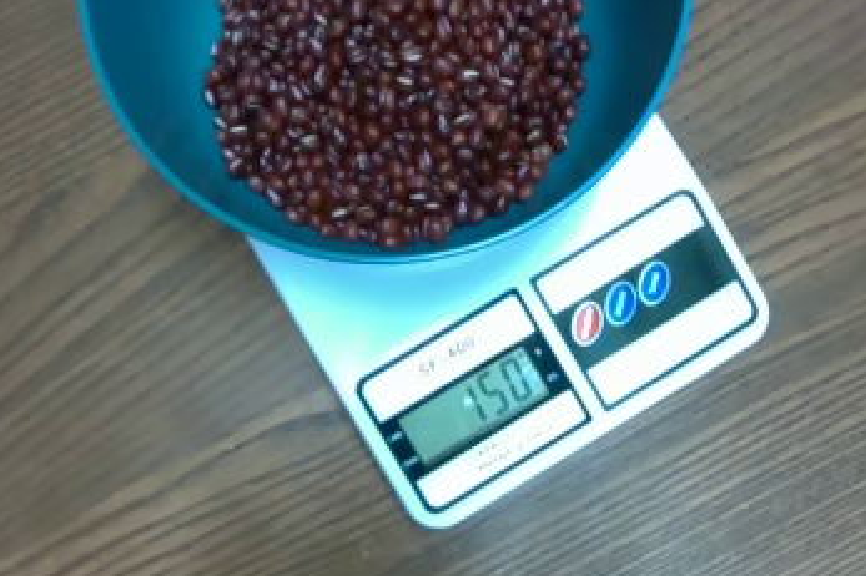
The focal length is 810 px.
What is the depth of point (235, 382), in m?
0.311
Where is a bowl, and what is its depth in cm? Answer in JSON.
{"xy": [143, 88], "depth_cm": 23.5}
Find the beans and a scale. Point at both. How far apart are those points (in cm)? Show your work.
Beans: at (400, 73), depth ≈ 25.9 cm
Scale: at (335, 315), depth ≈ 29.0 cm
Gap in the image plane ≈ 7.9 cm
Depth gap = 29.0 - 25.9 = 3.1 cm
Distance = √(gap in the image plane² + depth gap²) = √(7.9² + 3.1²) = 8.5 cm
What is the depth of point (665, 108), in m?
0.320
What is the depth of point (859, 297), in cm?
31.3
